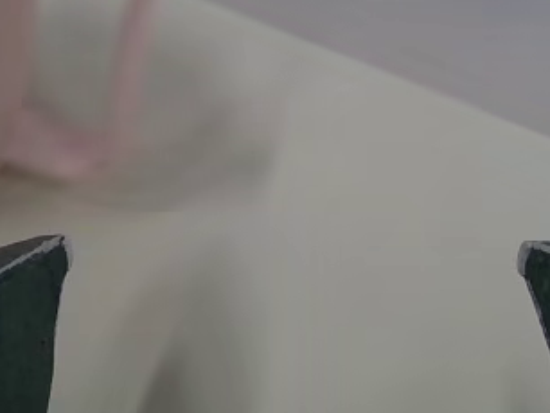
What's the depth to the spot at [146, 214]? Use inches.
It's 7.0 in away.

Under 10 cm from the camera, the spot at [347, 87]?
no

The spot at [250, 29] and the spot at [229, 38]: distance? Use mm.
Best guess: 13 mm.

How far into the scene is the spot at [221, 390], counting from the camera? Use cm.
I'd say 15.3 cm.

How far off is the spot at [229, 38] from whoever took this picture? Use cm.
The depth is 23.7 cm.

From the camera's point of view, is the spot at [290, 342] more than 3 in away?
yes

